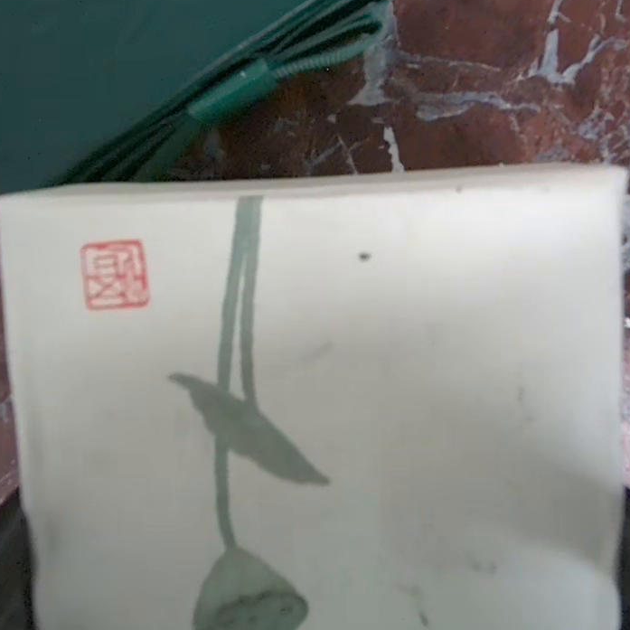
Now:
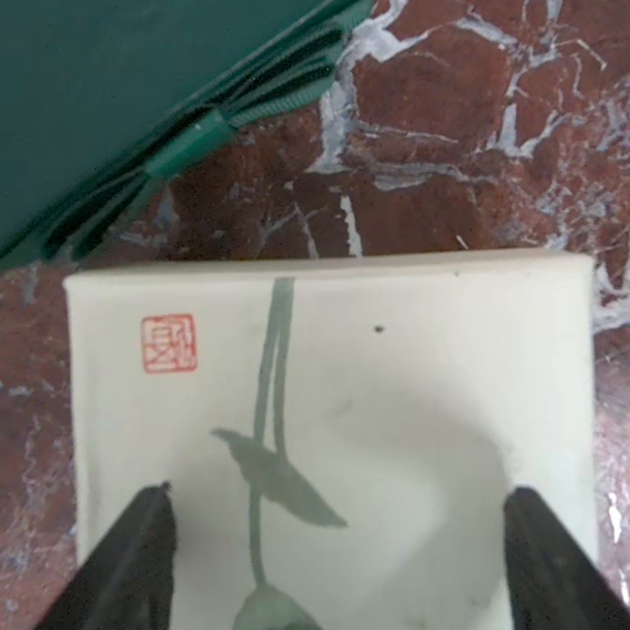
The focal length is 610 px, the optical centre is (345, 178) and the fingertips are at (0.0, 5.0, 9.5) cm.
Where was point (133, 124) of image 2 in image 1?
[180, 71]
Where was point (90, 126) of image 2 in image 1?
[144, 63]
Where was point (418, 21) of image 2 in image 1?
out of view
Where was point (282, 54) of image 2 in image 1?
[329, 8]
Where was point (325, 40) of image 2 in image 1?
out of view
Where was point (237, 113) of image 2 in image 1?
[283, 64]
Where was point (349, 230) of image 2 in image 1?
[392, 161]
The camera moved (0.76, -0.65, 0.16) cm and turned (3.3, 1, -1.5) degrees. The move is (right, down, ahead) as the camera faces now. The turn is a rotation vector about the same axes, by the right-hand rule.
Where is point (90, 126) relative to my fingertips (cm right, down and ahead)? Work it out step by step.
Same point in image 1: (144, 63)
Lens distortion: small
Corrected for the turn = (144, 63) rotated by (-3.3, -1, 1.5) degrees = (137, 93)
Disparity in x = 137 - 90 = 47 px
Pixels from centre = 137 - 345 = -208 px
Depth = (focal length * move right - pixels from centre * move ahead) / disparity = (610 * 0.76 - (-208) * 0.16) / 47 = (463.6 - (-33.28)) / 47 = 496.88 / 47 = 10.6 cm
Right of the camera = (x - centre x) * depth / focal length = (90 - 345) * 10.6 / 610 = -4.4 cm
Down from the camera = (y - centre y) * depth / focal length = (126 - 178) * 10.6 / 610 = -0.9 cm
Offset = (right, down, depth) - fingertips = (-4.4, -0.9, 10.6) - (0.0, 5.0, 9.5) = (-4.4, -5.9, 1.1) cm
Would the fingertips close on that exact spot? no
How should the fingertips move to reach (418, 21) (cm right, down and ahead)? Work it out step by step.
Same point in image 1: out of view, so can't triangulate
Depth ≈ 13.9 cm
Right of the camera ≈ 1.7 cm
Down from the camera ≈ -3.4 cm
Offset = (right, down, depth) - fingertips = (1.7, -3.4, 13.9) - (0.0, 5.0, 9.5) = (1.7, -8.4, 4.4) cm
Would the fingertips close on that exact spot? no
